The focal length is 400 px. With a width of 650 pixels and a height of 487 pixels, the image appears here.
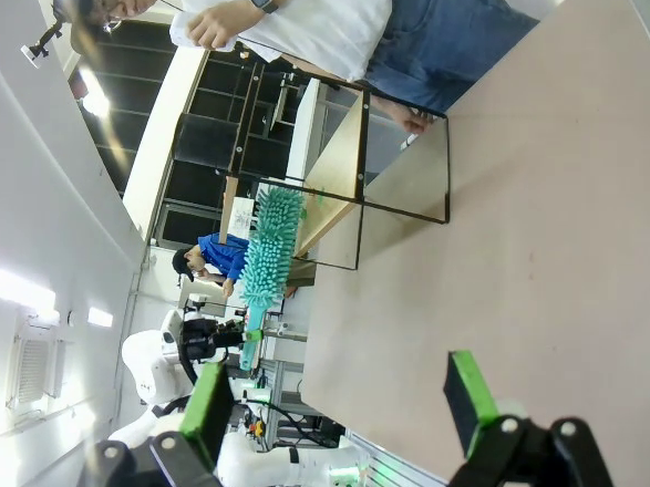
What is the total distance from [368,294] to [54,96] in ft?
8.197

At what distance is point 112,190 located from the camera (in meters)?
3.741

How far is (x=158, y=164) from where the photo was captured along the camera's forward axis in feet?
16.417

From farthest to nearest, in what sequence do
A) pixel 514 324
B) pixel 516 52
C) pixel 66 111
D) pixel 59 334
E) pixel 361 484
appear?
1. pixel 59 334
2. pixel 66 111
3. pixel 361 484
4. pixel 516 52
5. pixel 514 324

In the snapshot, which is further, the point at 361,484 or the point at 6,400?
the point at 6,400

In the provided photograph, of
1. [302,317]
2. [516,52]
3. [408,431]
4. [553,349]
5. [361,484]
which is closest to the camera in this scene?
[553,349]

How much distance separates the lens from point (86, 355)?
11.840 feet

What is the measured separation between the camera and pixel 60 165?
2.464m

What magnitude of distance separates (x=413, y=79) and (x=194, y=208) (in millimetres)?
5110

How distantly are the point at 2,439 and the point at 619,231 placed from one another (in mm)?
3187

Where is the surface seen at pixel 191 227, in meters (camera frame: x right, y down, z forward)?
(-1.890, -0.234, 5.410)

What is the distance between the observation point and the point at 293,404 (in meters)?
2.438

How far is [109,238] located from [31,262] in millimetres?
1692

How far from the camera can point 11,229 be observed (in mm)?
1982

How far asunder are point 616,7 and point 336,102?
7.745 ft

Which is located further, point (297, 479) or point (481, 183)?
point (297, 479)

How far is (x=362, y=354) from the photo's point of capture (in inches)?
32.88

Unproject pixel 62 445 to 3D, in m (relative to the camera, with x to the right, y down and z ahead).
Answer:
(-2.524, 1.931, 2.887)

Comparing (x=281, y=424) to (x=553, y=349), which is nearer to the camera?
(x=553, y=349)

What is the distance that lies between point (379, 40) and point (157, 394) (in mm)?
863

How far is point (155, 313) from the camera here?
501.1 cm

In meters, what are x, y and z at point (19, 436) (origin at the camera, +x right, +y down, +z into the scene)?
(-2.256, 1.412, 2.061)

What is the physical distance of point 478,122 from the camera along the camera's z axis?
562 mm
